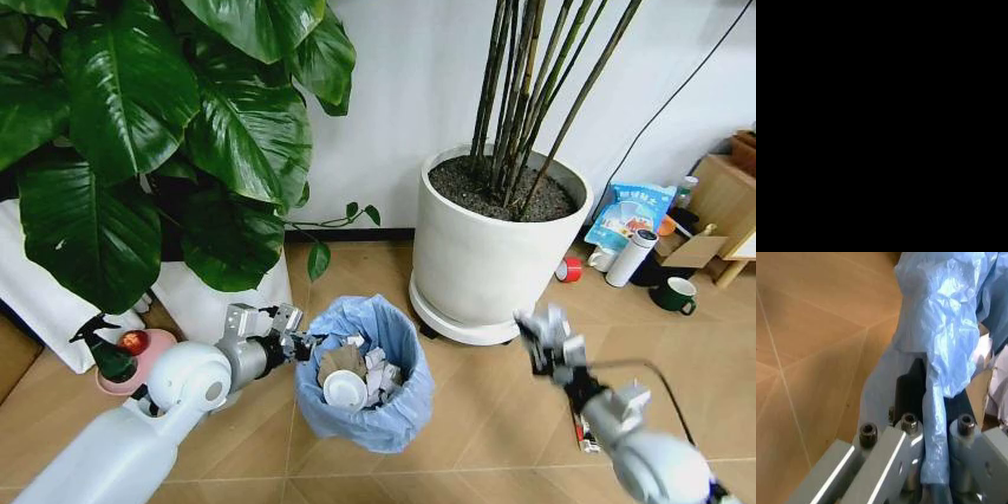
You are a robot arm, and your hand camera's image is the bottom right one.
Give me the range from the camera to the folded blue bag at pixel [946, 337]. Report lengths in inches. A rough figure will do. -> 4 inches
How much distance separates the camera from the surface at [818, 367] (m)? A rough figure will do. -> 0.46 metres
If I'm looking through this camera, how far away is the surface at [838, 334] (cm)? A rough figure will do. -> 49 centimetres
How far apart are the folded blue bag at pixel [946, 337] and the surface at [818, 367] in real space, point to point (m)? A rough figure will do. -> 0.40 metres
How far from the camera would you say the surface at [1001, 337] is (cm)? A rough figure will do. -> 19 centimetres
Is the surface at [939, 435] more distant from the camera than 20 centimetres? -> no
